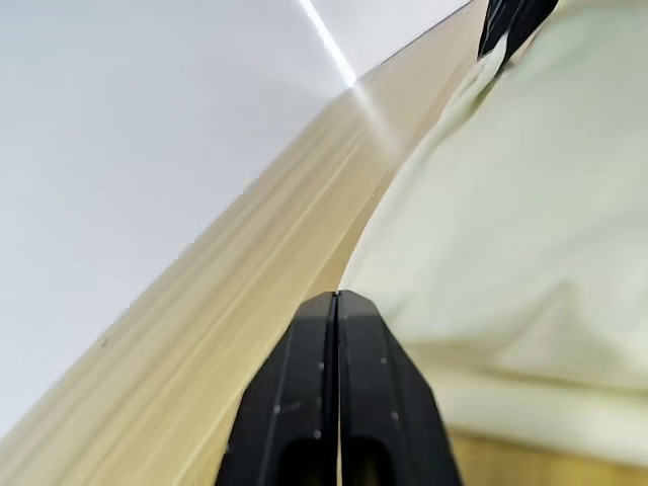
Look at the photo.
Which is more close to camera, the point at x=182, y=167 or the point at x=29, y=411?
the point at x=29, y=411

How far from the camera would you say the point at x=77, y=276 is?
51.0 centimetres

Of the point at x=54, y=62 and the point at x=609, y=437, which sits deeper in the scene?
the point at x=54, y=62

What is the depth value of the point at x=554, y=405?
9.8 centimetres

